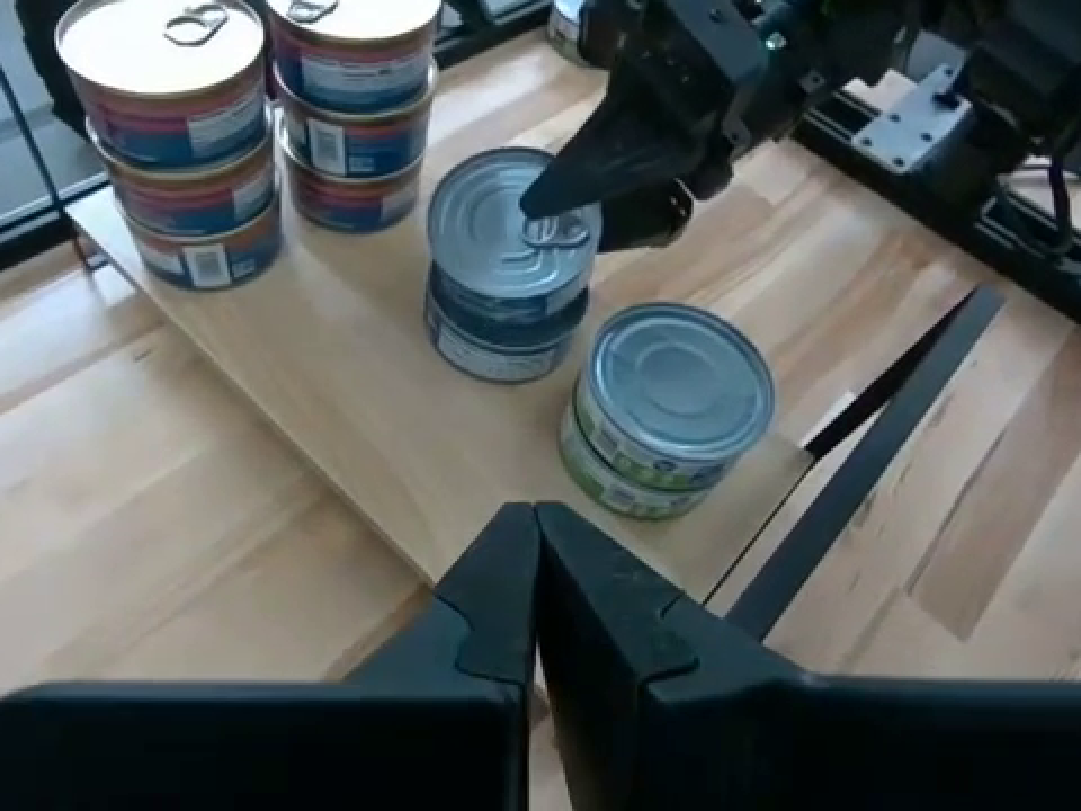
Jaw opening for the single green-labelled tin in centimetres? About 8.4 cm
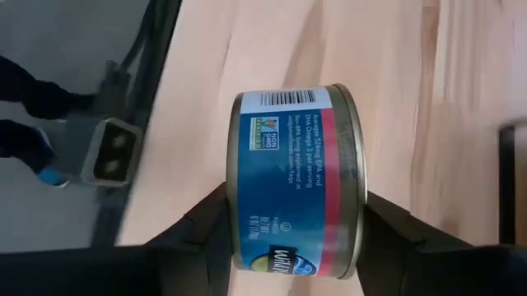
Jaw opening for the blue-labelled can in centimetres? About 4.3 cm
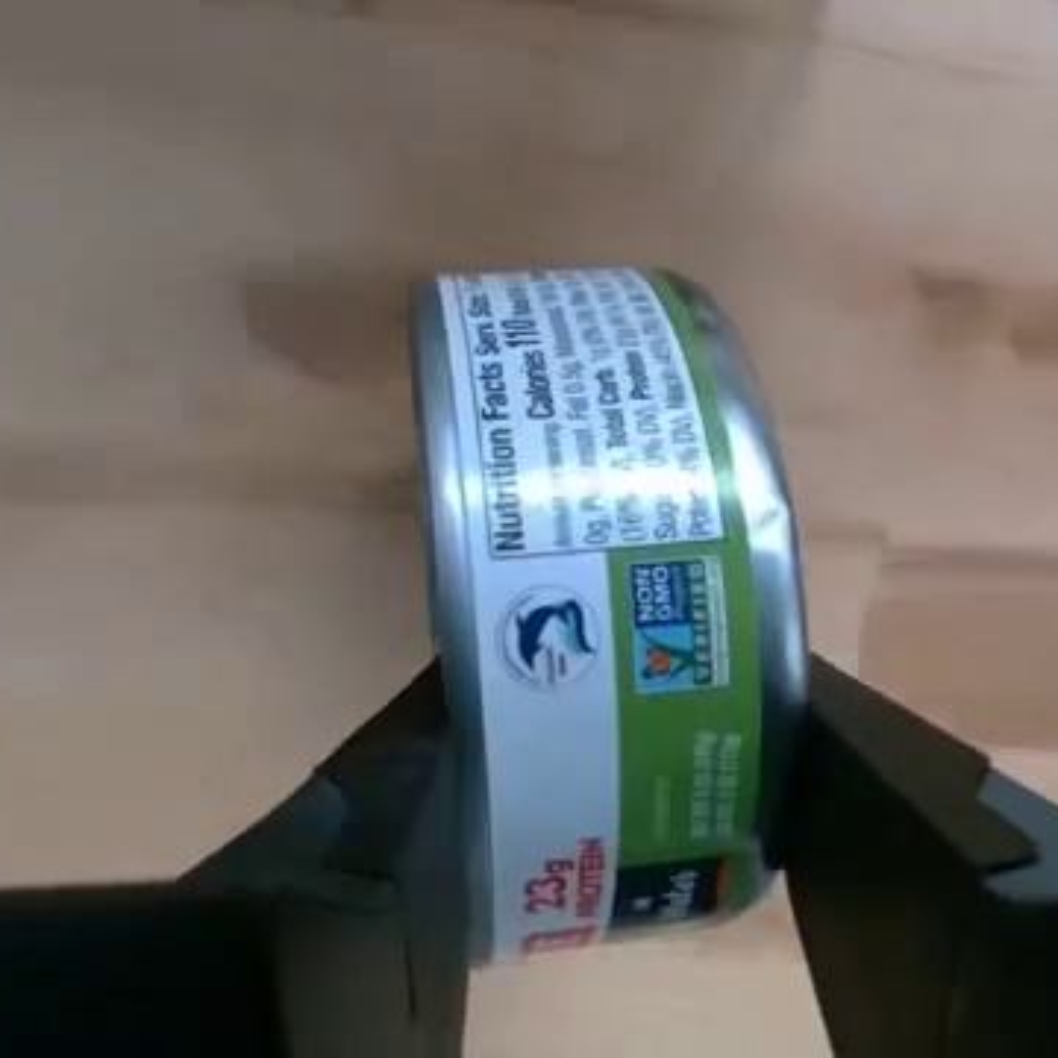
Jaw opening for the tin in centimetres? About 3.5 cm
